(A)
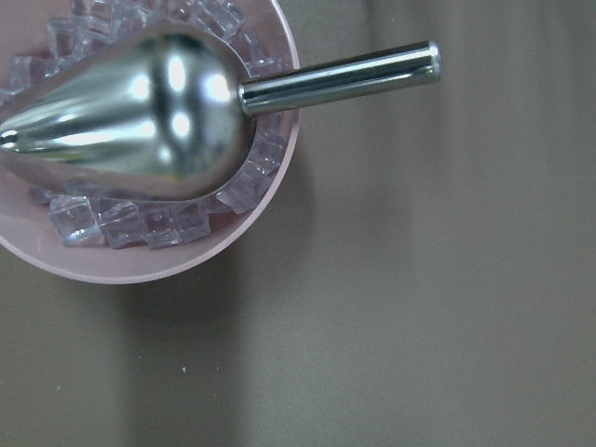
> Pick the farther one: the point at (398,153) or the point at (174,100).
When the point at (398,153) and the point at (174,100) are compared by camera distance, the farther is the point at (398,153).
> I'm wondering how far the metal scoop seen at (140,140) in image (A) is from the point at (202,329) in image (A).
Measured in 3D, the distance from the point at (202,329) in image (A) to the metal scoop seen at (140,140) in image (A) is 0.164 m.
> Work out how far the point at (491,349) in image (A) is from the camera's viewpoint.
The z-distance from the camera to the point at (491,349) in image (A) is 0.323 m.
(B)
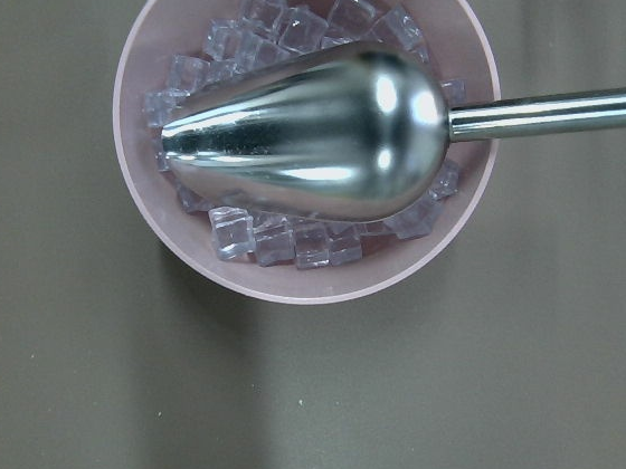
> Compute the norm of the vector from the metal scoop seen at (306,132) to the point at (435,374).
Measured in 3D, the distance from the metal scoop seen at (306,132) to the point at (435,374) is 0.203 m.
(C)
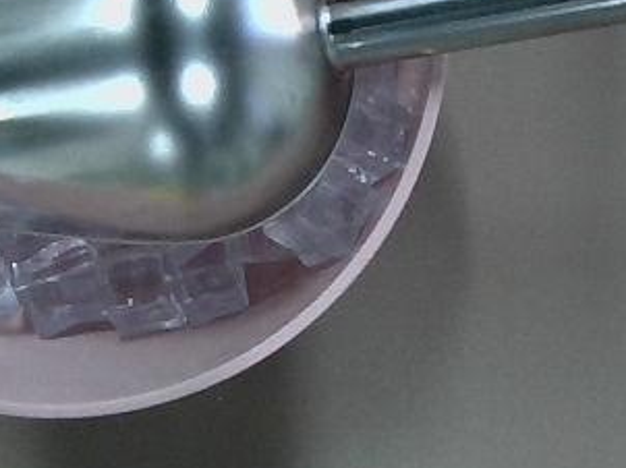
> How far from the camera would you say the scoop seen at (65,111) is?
The scoop seen at (65,111) is at a depth of 0.242 m.
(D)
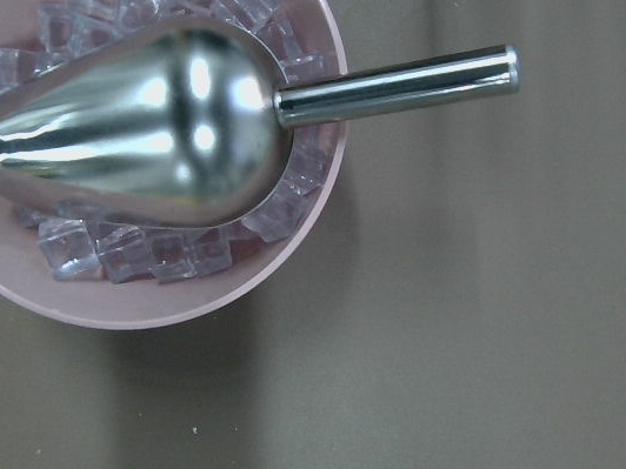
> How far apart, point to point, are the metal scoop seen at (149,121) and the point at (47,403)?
As the crow flies, the metal scoop seen at (149,121) to the point at (47,403) is 0.214 m.
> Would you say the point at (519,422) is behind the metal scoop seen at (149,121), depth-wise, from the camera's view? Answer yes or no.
Yes.
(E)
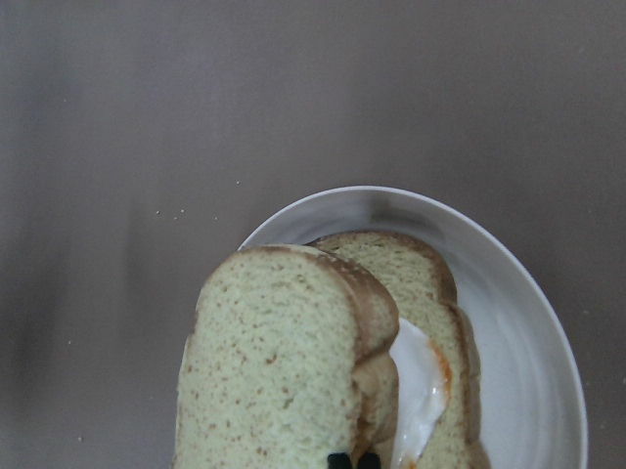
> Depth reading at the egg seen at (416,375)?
The egg seen at (416,375) appears at a camera distance of 0.176 m.
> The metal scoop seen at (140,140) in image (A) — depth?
The camera is separated from the metal scoop seen at (140,140) in image (A) by 0.219 m.
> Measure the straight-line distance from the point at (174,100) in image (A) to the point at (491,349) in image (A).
The point at (174,100) in image (A) and the point at (491,349) in image (A) sit about 0.281 m from each other.
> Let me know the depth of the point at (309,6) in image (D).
Looking through the camera, the point at (309,6) in image (D) is about 0.245 m away.
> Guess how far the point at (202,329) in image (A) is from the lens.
The camera is separated from the point at (202,329) in image (A) by 0.327 m.
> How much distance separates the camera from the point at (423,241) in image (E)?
From the lens, the point at (423,241) in image (E) is about 0.219 m away.
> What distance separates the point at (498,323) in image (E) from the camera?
The range from the camera to the point at (498,323) in image (E) is 0.203 m.
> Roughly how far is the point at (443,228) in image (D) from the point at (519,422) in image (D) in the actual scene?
The point at (443,228) in image (D) and the point at (519,422) in image (D) sit about 0.127 m from each other.
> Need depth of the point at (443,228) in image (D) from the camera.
The distance from the camera to the point at (443,228) in image (D) comes out to 0.330 m.
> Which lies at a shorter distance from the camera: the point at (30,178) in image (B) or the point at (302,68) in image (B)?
The point at (30,178) in image (B) and the point at (302,68) in image (B) differ in depth, and the closer of them is the point at (302,68) in image (B).
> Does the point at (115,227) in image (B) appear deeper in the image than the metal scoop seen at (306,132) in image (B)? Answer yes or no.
Yes.
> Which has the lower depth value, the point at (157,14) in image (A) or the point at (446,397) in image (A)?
Looking at the point at (157,14) in image (A) and the point at (446,397) in image (A), the camera sits closer to the point at (157,14) in image (A).
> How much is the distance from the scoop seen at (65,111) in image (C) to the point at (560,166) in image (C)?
In the real scene, the scoop seen at (65,111) in image (C) and the point at (560,166) in image (C) are separated by 0.170 m, point to point.
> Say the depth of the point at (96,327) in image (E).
The distance from the camera to the point at (96,327) in image (E) comes out to 0.380 m.
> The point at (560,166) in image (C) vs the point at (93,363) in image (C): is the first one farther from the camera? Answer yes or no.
Yes.
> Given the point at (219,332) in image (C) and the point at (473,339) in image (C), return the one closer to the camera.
Checking the point at (219,332) in image (C) against the point at (473,339) in image (C), the one with less depth is the point at (219,332) in image (C).
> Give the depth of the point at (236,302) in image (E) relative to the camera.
The camera depth at the point at (236,302) in image (E) is 0.163 m.
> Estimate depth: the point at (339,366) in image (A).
The point at (339,366) in image (A) sits 0.326 m from the camera.
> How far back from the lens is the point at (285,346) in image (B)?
The depth of the point at (285,346) in image (B) is 0.360 m.
